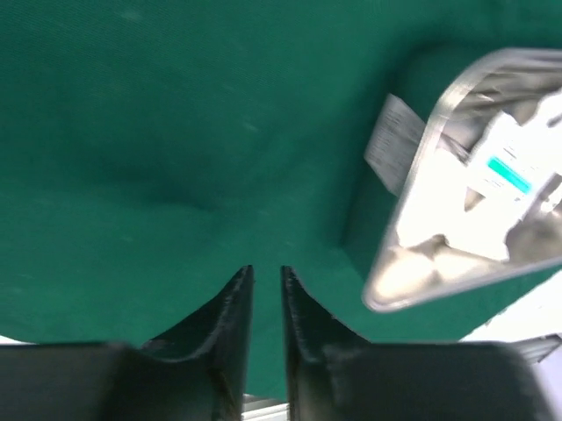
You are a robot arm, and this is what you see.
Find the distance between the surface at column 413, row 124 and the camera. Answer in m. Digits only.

0.146

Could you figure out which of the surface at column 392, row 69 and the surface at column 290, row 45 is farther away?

surface at column 392, row 69

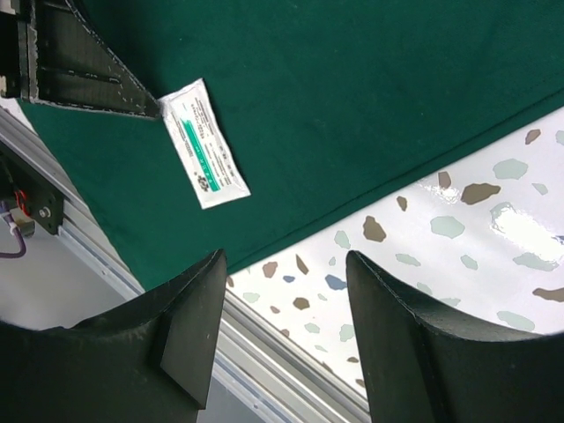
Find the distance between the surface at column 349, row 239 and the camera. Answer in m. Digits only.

0.251

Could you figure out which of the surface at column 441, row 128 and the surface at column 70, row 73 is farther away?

surface at column 70, row 73

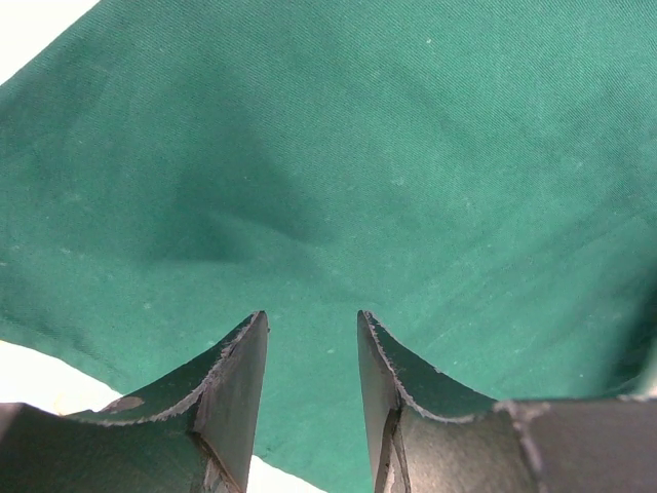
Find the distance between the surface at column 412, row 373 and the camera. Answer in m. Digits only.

0.088

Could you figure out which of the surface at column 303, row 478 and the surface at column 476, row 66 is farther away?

surface at column 303, row 478

